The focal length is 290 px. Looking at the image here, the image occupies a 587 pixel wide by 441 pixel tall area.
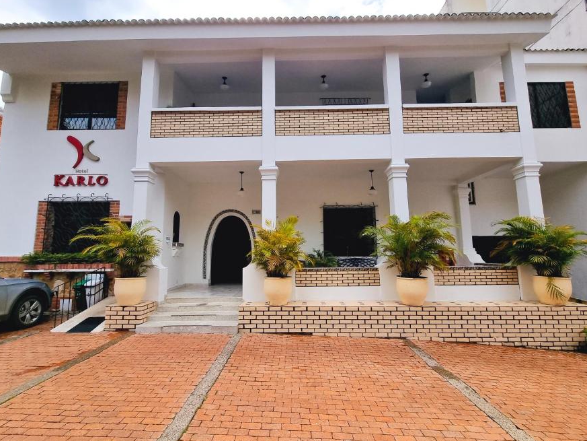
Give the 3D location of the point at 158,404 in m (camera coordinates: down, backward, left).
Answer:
(1.94, -3.09, 1.43)

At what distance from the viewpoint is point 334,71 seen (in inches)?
311

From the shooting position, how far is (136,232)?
6079 mm

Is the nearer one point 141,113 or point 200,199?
point 141,113

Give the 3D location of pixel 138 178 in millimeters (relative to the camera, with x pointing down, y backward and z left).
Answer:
(-961, -6668, 3556)

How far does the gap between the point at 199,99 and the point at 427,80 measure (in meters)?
6.84

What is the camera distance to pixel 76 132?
25.9 feet

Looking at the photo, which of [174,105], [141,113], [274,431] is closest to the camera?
[274,431]

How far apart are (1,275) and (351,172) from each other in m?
9.48

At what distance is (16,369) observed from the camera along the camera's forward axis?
3.99 m

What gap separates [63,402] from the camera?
10.1ft

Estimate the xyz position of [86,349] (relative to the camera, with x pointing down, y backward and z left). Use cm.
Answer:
(212, -479, 342)

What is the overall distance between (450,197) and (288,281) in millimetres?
6316

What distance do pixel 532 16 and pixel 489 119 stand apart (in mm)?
2360

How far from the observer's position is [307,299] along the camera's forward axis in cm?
632

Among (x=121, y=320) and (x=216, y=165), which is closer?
(x=121, y=320)

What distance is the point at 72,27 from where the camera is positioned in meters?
6.55

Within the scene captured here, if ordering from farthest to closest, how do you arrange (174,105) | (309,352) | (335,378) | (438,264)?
1. (174,105)
2. (438,264)
3. (309,352)
4. (335,378)

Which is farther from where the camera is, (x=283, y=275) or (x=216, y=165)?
(x=216, y=165)

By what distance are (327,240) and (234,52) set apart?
5.58 m

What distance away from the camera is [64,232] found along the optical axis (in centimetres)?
770

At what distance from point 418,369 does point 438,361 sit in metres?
0.60

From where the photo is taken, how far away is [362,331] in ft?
18.7
